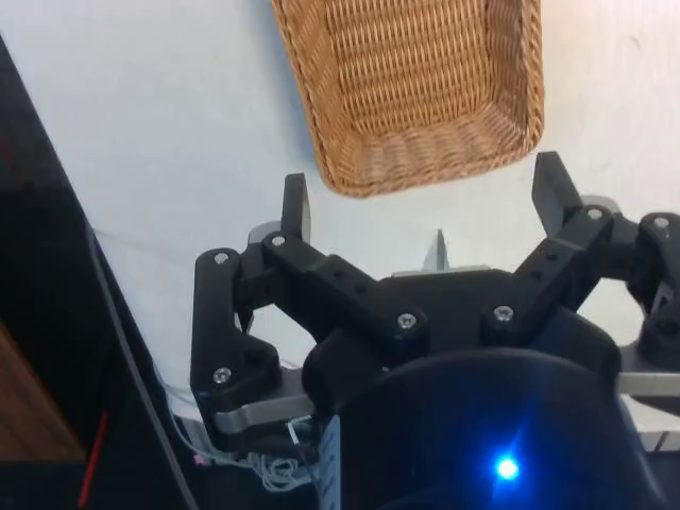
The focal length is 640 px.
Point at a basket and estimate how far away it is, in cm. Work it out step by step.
Position in the image: (421, 90)
Edge pixels: (303, 98), (542, 98)
Apparent size = 542 - 303 = 239 px
True size ~ 19.3 cm
Depth = focal length * true size / apparent size = 640 * 19.3 / 239 = 51.7 cm
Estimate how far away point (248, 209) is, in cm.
68.9
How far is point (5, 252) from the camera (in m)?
1.546
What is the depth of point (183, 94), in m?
0.591
